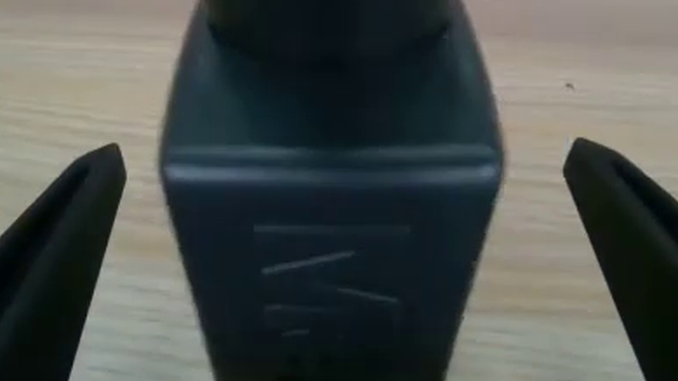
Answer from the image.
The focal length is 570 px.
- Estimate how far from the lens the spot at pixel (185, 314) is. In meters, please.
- around 0.158 meters
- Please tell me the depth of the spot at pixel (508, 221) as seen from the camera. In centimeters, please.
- around 19.7 centimeters
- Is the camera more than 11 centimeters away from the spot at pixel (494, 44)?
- yes
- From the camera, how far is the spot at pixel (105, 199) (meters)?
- around 0.103 meters
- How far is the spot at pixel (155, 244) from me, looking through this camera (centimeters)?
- around 17.6 centimeters
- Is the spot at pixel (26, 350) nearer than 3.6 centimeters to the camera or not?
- no
